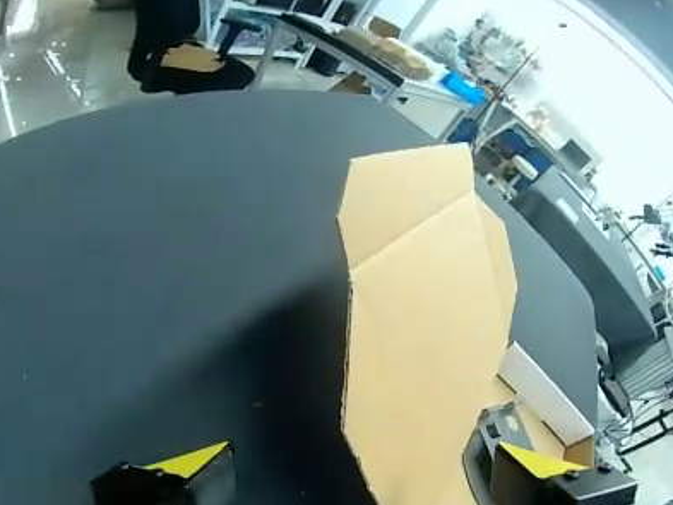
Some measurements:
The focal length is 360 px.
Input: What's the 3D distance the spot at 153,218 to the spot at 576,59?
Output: 188.6 inches or so.
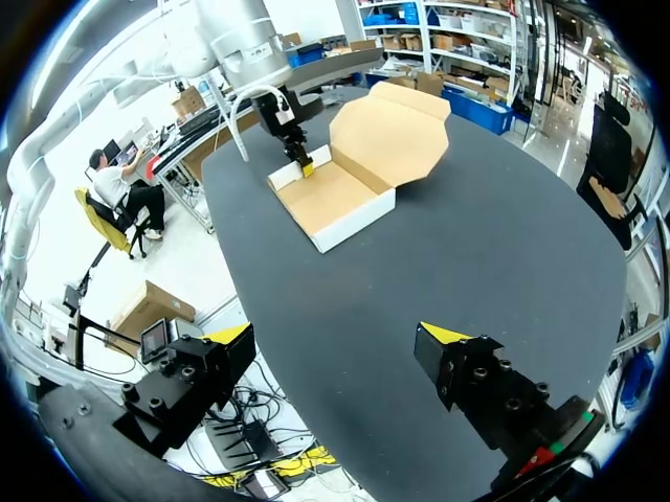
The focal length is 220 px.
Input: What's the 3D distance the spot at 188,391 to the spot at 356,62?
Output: 100.0 inches or so.
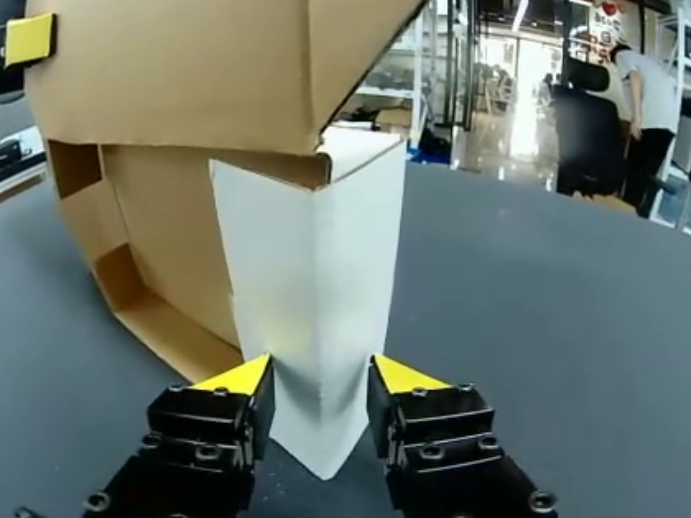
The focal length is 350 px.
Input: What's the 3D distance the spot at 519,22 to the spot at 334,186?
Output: 197.8 inches or so.
